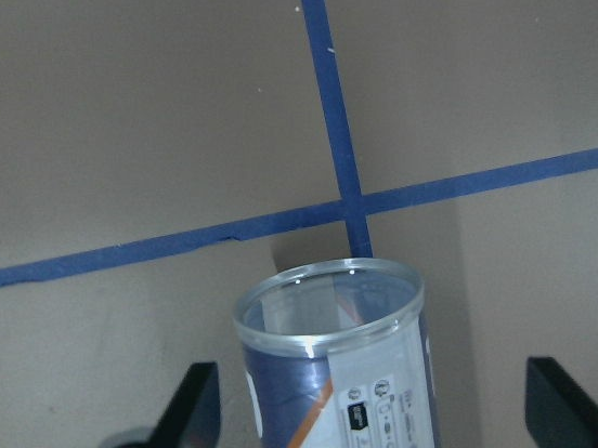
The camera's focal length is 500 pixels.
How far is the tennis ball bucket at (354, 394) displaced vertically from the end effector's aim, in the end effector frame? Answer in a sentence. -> According to the wrist camera, the tennis ball bucket at (354, 394) sits relative to the claw's center line at 0.5 in down.
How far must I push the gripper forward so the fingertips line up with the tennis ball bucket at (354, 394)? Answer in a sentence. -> In the pointing direction, the distance still to close between the jaws and the tennis ball bucket at (354, 394) is 0.3 in.
